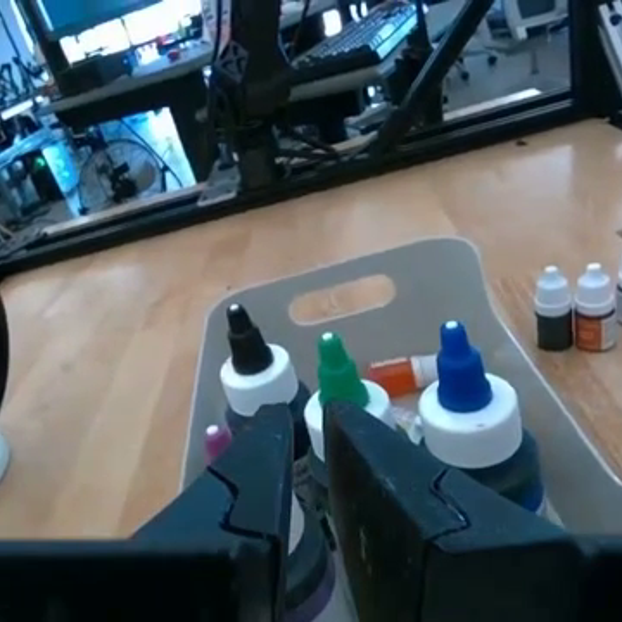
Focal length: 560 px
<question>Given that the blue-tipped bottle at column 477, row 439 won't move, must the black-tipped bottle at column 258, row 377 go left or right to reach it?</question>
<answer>Right</answer>
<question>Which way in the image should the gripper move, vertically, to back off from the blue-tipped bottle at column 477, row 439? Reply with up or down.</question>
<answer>Up</answer>
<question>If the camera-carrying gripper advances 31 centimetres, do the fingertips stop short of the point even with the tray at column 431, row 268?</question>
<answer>No</answer>
